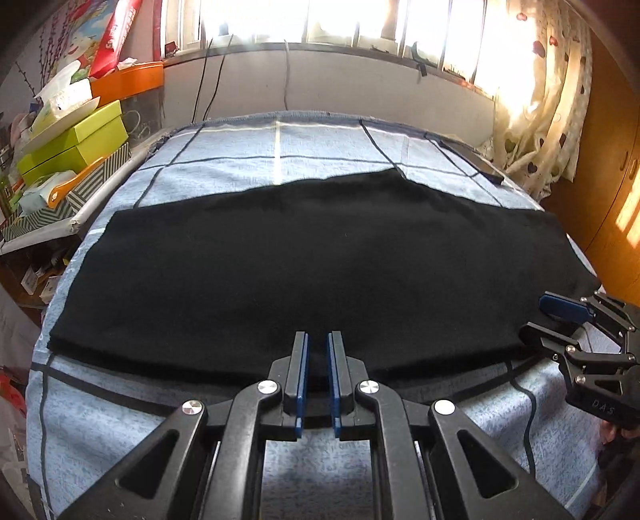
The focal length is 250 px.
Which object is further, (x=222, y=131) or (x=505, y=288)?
(x=222, y=131)

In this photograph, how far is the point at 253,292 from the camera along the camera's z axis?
14.7 cm

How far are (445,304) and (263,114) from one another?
468mm

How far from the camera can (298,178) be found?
10.37 inches

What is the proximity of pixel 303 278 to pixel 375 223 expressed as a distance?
89mm

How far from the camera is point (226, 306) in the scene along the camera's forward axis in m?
0.137

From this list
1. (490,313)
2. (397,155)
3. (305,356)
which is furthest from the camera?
(397,155)

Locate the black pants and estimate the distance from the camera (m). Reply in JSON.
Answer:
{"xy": [312, 259], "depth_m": 0.168}

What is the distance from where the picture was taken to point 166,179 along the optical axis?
0.246 m

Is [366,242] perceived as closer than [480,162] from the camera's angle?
Yes

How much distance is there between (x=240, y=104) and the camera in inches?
21.24

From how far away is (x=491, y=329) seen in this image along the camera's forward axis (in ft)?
0.452

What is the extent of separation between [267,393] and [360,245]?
13.4 cm

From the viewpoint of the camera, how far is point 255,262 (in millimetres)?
165

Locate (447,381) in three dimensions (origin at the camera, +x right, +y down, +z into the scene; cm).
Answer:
(7.8, 6.3, 12.1)

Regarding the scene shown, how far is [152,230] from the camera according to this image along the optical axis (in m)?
0.182

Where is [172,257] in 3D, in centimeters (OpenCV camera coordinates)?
(-10.8, -1.4, 16.4)

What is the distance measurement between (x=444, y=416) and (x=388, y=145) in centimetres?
43.4
